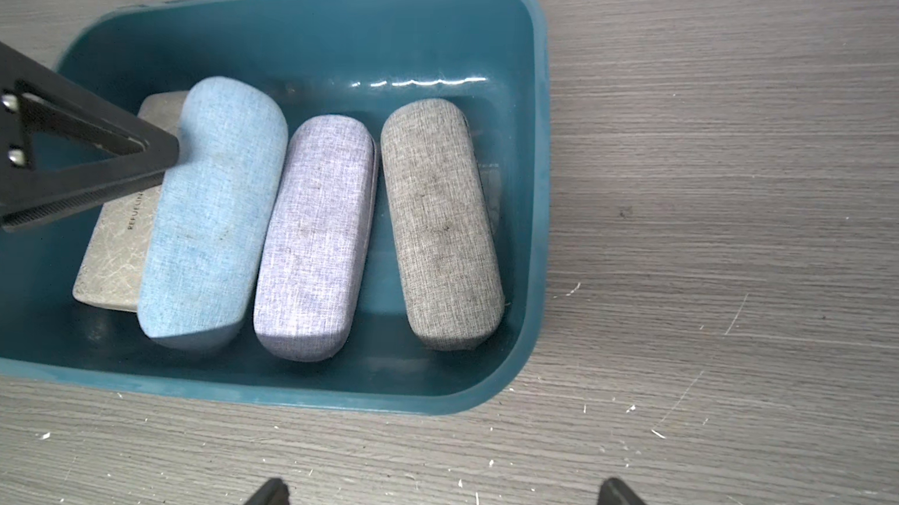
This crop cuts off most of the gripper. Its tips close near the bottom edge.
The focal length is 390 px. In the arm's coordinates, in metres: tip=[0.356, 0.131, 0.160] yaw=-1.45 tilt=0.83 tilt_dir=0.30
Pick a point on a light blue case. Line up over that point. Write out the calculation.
Light blue case: at (215, 211)
Where the gripper would land: (506, 455)
Offset right in the image ≈ -0.162 m
Offset up in the image ≈ 0.126 m
Image right, in the arm's axes = (cos(yaw), sin(yaw)) = (cos(-1.45), sin(-1.45)) = (0.121, -0.993)
Image up, in the arm's axes = (-sin(yaw), cos(yaw)) = (0.993, 0.121)
Move = offset right × image right + offset up × image up = -0.162 × (0.121, -0.993) + 0.126 × (0.993, 0.121) = (0.106, 0.176) m
Target = tip + move = (0.356, 0.131) + (0.106, 0.176) = (0.462, 0.307) m
Distance to move = √(0.106² + 0.176²) = 0.205 m
Already lined up (within 0.02 m)? 0.205 ≥ 0.02, so no
